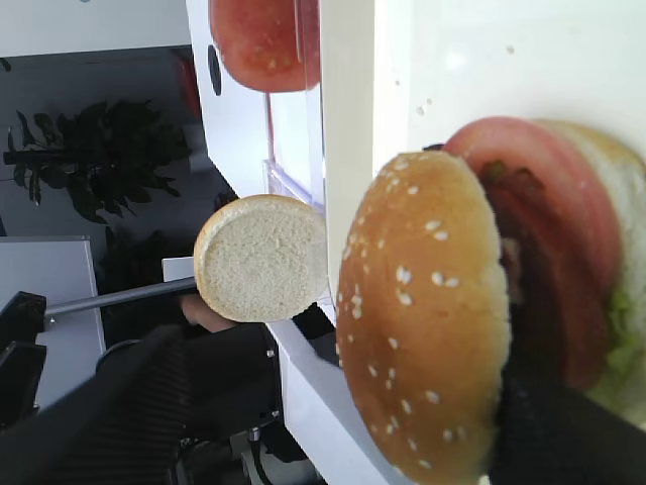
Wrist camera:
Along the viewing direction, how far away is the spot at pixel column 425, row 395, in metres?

0.101 metres

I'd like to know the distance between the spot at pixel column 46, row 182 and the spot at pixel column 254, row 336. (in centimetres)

303.1 centimetres

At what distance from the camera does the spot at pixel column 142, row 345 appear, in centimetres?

10.6 centimetres

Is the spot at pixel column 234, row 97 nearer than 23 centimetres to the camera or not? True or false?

False

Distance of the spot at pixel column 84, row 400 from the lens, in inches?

3.3 inches

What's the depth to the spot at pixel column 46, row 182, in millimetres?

2994 millimetres

